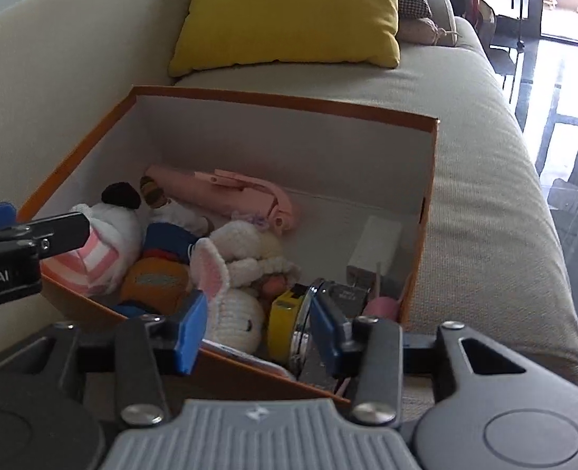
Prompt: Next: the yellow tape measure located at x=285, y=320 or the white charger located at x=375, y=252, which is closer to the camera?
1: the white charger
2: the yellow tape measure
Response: 2

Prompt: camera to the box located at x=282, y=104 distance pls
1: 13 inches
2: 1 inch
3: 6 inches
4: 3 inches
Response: 1

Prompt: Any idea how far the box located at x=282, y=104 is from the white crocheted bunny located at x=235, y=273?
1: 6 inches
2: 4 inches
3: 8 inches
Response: 1

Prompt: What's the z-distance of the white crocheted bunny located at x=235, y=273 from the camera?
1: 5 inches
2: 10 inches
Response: 2

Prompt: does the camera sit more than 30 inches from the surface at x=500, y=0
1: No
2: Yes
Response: 2

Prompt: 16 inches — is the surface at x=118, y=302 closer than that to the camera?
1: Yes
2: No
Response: 1

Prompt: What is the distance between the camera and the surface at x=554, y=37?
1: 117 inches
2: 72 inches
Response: 2

